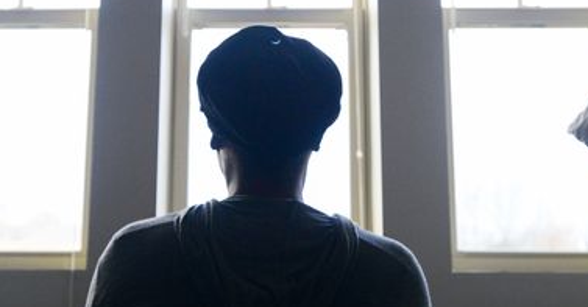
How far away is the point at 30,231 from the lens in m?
2.09

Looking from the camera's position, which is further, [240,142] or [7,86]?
[7,86]

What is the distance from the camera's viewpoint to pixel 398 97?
1.97m

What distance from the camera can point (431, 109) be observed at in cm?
197

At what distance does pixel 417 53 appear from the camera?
6.53 feet

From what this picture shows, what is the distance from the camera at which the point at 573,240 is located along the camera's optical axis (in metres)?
2.10

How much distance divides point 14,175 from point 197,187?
20.7 inches

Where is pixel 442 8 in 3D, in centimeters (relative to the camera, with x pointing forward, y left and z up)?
(208, -41, 41)

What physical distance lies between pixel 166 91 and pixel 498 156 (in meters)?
0.96

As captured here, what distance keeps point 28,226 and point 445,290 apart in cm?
116

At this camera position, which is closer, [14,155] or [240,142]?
[240,142]

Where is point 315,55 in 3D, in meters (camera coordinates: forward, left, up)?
(0.82, -0.02, 0.11)

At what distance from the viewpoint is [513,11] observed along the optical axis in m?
2.19

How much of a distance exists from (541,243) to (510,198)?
149 millimetres

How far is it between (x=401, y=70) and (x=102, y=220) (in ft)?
2.90

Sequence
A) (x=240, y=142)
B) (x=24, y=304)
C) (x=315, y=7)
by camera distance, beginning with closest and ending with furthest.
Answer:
(x=240, y=142) < (x=24, y=304) < (x=315, y=7)

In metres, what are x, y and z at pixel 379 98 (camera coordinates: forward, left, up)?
(1.97, -0.23, 0.15)

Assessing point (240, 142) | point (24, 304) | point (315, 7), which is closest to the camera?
point (240, 142)

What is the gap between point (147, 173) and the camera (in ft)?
6.35

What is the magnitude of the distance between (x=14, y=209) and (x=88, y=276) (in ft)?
1.19

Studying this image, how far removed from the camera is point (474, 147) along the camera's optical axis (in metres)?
2.12

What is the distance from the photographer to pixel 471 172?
2109 millimetres
